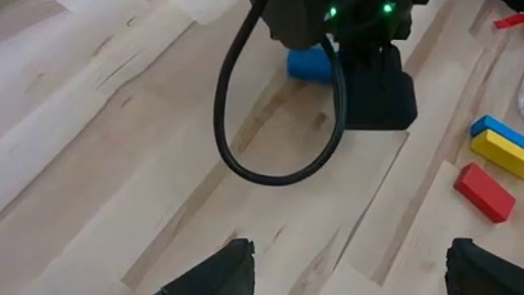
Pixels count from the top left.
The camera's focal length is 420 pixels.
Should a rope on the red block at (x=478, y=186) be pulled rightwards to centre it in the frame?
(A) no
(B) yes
(A)
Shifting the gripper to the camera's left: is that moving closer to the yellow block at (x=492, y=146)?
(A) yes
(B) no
(B)
